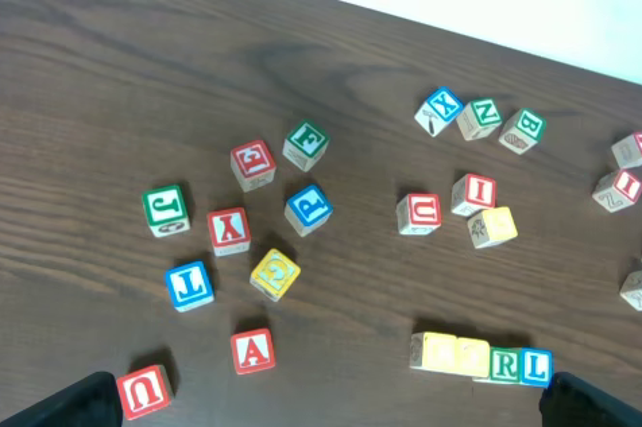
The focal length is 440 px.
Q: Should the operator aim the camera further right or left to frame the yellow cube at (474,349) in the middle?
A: right
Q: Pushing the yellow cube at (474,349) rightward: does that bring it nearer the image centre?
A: no
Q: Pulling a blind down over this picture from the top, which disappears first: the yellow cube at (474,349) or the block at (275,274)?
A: the block
